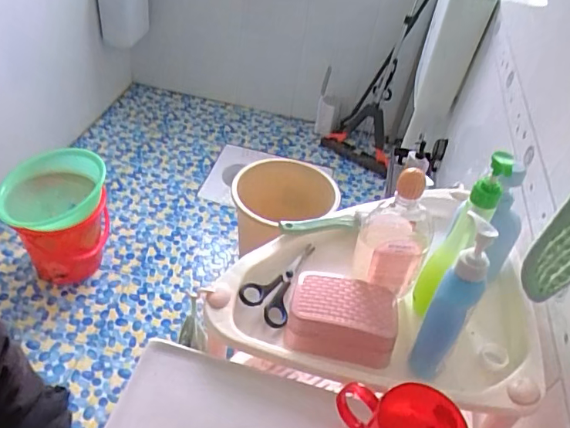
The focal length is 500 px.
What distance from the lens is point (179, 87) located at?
247.7 cm

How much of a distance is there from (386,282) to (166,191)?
5.044 feet

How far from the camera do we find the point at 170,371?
0.567 metres

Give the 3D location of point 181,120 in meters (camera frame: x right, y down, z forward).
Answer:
(-0.495, -0.445, 2.345)

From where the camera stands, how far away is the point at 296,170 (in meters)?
1.709

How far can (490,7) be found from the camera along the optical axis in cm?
146.0

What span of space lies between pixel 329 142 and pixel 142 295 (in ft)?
3.792

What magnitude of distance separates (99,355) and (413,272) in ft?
3.879

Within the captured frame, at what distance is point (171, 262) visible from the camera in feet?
5.988

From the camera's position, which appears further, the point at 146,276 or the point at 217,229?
the point at 217,229

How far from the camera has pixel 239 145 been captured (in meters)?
2.378

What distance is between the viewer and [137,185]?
81.41 inches

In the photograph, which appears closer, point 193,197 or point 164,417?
point 164,417

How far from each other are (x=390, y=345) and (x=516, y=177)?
26.1 centimetres

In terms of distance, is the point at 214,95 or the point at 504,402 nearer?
the point at 504,402

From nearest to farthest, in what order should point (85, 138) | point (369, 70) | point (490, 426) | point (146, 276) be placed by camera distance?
point (490, 426)
point (146, 276)
point (85, 138)
point (369, 70)

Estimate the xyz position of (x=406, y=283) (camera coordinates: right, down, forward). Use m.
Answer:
(0.160, 0.091, 0.667)

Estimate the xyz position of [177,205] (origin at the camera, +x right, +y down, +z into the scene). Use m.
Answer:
(-0.441, -0.033, 2.016)

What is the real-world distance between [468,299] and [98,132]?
2032 millimetres

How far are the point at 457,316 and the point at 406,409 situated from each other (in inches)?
4.43

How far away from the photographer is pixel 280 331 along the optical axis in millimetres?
646

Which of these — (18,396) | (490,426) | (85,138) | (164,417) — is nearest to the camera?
(18,396)

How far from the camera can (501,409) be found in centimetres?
56.5
